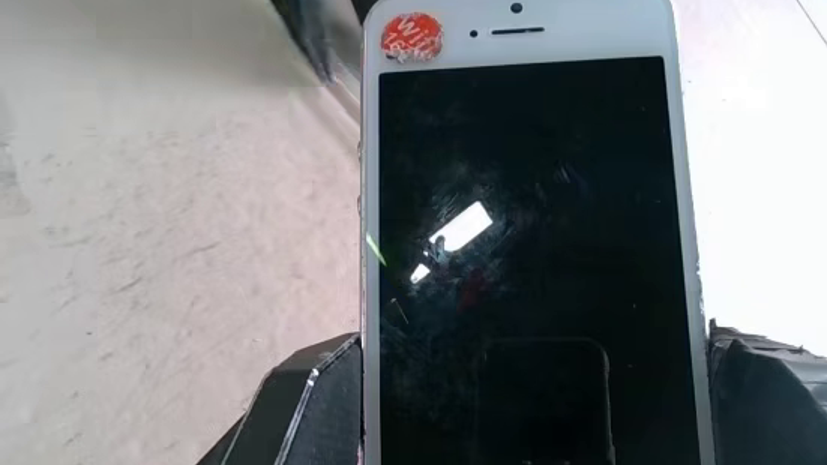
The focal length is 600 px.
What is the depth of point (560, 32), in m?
0.11
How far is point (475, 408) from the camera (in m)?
0.09
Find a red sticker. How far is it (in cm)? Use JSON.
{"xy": [410, 36], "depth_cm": 11.1}
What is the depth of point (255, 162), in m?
0.19
